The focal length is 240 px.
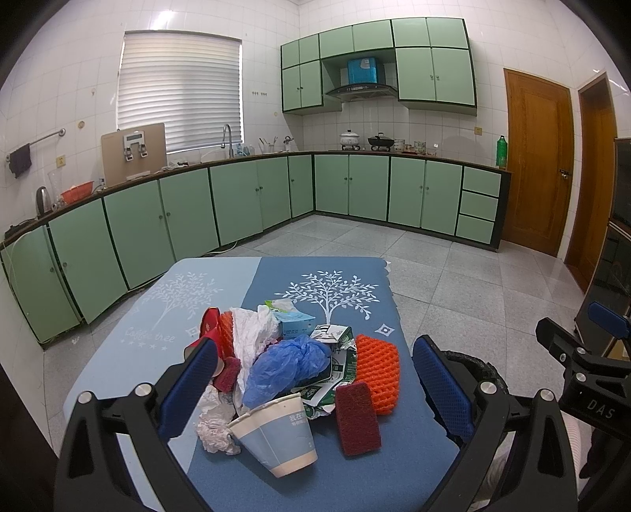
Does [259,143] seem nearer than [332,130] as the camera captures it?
Yes

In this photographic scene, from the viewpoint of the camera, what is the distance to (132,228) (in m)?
1.261

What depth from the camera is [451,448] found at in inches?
7.51

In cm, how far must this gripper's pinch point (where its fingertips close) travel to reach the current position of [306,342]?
14.5

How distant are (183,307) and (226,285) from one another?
115 mm

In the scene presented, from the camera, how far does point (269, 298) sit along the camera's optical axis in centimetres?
48.5

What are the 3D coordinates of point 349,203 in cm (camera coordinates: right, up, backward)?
(37.1, 71.0, -256.7)

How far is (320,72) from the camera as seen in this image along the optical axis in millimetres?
2095

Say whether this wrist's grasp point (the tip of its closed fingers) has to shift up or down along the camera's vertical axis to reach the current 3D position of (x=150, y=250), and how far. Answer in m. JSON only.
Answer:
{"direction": "up", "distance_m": 0.161}

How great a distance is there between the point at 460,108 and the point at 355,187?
142.5 centimetres

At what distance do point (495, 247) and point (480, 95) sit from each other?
1625mm

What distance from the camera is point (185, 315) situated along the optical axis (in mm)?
432

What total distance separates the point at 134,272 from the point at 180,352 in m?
1.447

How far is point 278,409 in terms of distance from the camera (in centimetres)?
20.1

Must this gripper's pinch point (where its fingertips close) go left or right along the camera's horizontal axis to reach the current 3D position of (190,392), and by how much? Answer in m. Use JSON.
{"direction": "left", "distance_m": 0.048}

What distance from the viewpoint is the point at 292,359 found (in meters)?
0.233

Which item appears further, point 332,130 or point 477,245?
point 332,130

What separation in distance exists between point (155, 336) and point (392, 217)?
232.8cm

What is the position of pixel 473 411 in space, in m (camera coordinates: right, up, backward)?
(0.051, -0.047, -0.055)

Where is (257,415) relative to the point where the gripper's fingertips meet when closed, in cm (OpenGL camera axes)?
(-5.6, -10.8, -6.7)

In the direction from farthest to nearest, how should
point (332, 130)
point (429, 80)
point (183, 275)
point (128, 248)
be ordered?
1. point (332, 130)
2. point (429, 80)
3. point (128, 248)
4. point (183, 275)

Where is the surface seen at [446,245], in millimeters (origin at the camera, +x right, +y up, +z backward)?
(1177, 200, -1942)

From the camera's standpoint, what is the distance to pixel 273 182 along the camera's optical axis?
220.2cm

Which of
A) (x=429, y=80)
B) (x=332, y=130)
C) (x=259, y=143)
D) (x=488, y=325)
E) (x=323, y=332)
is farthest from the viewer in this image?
(x=332, y=130)

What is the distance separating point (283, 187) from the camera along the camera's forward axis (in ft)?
7.670

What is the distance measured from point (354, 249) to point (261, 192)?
1.005 metres

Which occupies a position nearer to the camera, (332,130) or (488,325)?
(488,325)
